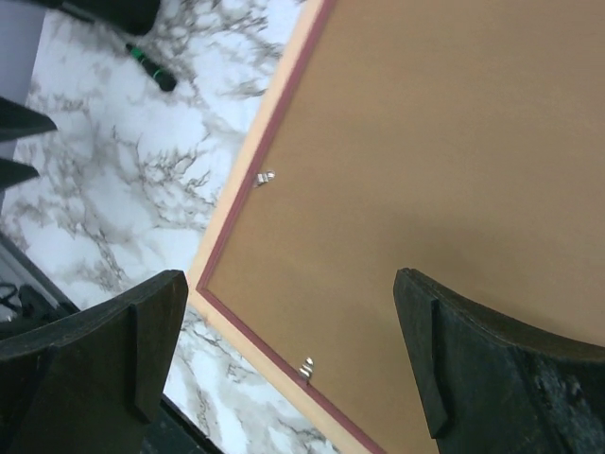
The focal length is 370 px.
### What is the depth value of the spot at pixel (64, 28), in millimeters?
About 499 millimeters.

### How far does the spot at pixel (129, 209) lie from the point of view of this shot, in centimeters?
It's about 40.1 centimeters away.

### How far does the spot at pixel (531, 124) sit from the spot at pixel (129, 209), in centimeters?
They're about 37.4 centimeters apart.

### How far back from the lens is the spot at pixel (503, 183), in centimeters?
The spot at pixel (503, 183) sits about 20.8 centimeters away.

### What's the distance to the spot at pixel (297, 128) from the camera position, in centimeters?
Roughly 27.9 centimeters.

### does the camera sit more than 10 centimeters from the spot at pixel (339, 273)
yes

